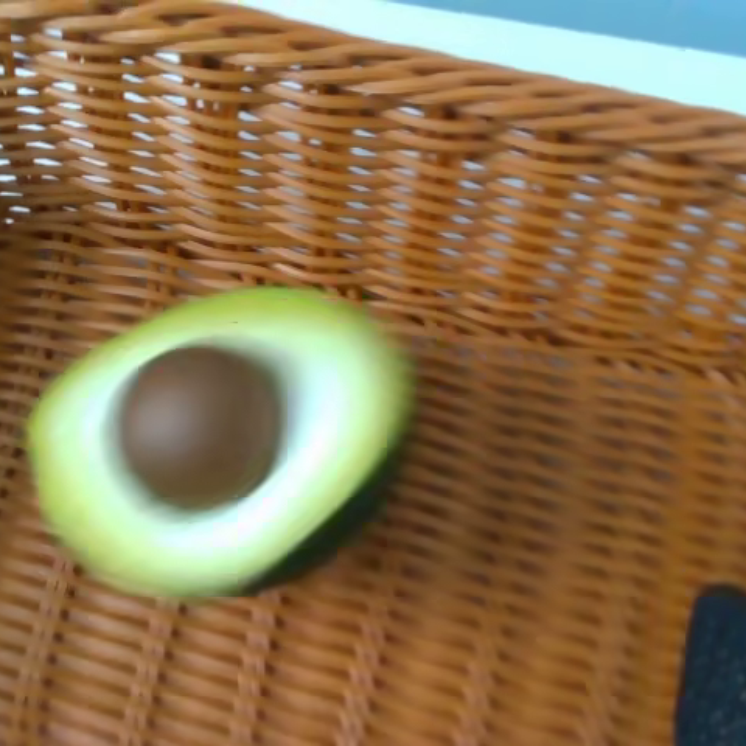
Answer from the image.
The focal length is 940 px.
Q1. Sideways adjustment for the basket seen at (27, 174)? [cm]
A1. 7.1 left

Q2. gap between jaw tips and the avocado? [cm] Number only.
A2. 10.8

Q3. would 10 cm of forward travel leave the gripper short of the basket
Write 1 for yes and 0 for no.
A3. 1

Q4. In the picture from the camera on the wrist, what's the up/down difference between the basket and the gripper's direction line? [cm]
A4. 2.3 up

